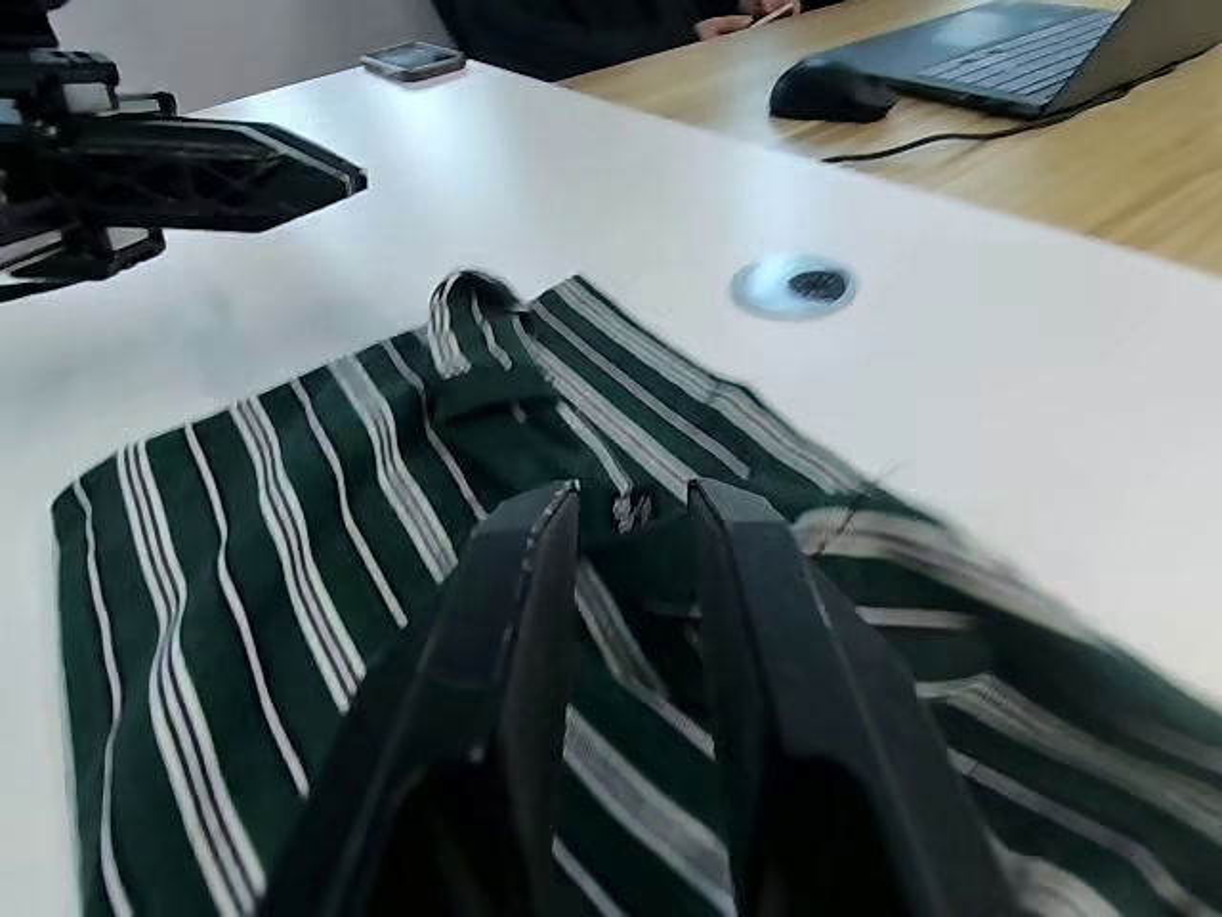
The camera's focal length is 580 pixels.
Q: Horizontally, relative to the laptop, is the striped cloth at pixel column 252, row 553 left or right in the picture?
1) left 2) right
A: 1
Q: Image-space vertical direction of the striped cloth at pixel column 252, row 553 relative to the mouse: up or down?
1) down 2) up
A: 1
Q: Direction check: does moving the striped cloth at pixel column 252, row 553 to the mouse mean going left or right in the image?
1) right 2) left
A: 1
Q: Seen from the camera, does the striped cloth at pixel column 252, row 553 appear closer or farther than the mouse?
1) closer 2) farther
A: 1
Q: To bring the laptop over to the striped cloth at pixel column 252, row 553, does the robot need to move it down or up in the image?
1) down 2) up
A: 1
